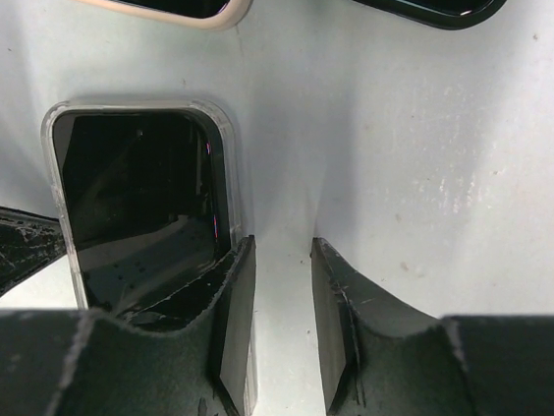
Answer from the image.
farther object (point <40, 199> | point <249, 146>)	point <40, 199>
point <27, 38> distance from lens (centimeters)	14.8
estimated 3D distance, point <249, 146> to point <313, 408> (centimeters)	12.2
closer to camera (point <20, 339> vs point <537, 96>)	point <20, 339>
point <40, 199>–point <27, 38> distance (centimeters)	6.5
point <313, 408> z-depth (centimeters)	17.5
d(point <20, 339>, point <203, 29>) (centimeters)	11.5
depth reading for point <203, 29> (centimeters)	12.5
